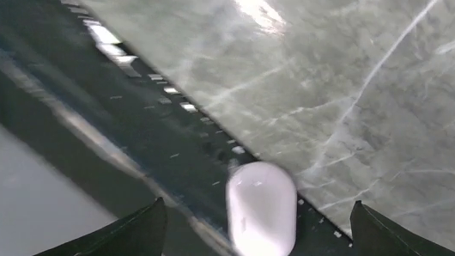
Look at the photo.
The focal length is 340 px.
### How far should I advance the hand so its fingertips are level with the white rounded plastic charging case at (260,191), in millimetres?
Approximately 32mm

